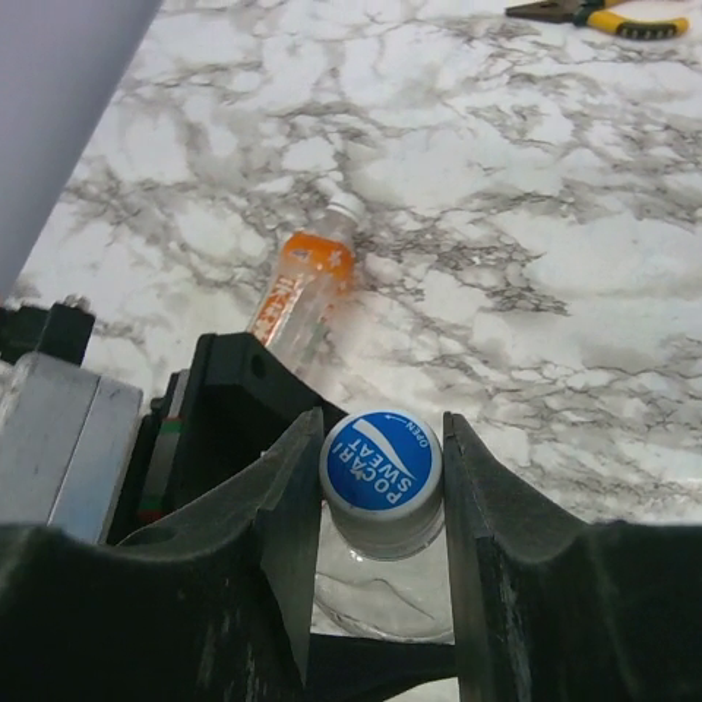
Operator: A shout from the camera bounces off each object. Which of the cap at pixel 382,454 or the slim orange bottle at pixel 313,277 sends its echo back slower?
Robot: The slim orange bottle.
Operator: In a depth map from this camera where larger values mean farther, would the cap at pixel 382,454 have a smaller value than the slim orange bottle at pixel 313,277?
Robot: Yes.
